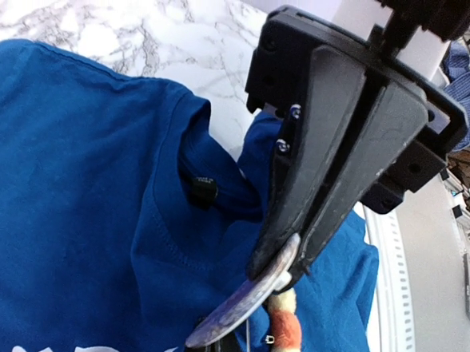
1. What's the camera depth reading for the clothing at (92, 267)? Use centimetres.
13.3
2. You're trying to reach the clothing at (92, 267). Move left or right?
left
